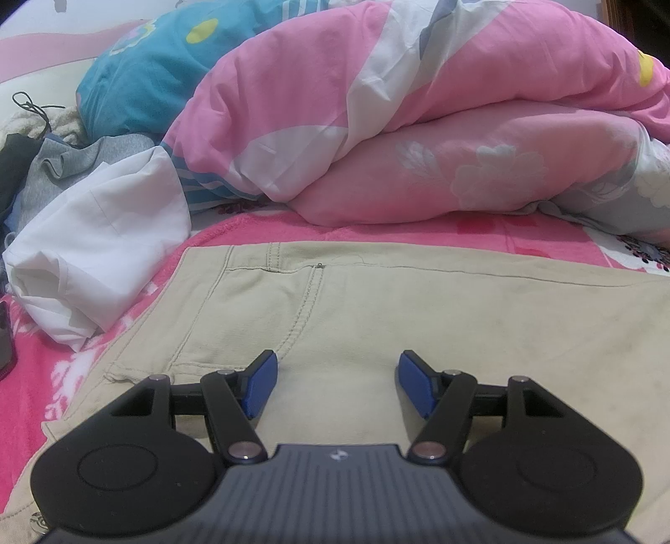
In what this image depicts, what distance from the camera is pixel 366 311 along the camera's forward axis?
185 mm

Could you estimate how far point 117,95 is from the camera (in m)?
0.335

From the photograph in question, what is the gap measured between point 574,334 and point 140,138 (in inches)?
21.75

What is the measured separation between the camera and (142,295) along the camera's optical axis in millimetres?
215

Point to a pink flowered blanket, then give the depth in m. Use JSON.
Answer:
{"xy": [377, 228], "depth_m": 0.304}

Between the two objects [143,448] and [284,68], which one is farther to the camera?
[284,68]

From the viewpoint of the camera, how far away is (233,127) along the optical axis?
0.282 meters

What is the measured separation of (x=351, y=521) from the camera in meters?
0.041

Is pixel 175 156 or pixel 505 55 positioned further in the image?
pixel 175 156

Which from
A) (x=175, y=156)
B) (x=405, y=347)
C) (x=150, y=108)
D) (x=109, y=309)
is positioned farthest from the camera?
(x=150, y=108)

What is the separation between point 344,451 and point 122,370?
13.9 cm

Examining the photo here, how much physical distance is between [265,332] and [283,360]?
22mm

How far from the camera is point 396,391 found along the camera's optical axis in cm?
13.4

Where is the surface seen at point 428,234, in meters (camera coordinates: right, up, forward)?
(0.088, 0.049, 0.290)

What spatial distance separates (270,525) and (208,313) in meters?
0.156

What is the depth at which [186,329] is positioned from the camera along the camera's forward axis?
6.57 inches

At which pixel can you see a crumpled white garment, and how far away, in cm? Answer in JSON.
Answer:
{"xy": [96, 239], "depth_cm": 21.0}

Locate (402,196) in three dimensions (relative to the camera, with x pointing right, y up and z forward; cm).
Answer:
(6.1, 8.4, 28.3)

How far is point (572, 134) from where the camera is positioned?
21.5 cm

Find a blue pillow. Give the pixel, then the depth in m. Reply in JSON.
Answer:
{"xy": [147, 75], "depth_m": 0.326}
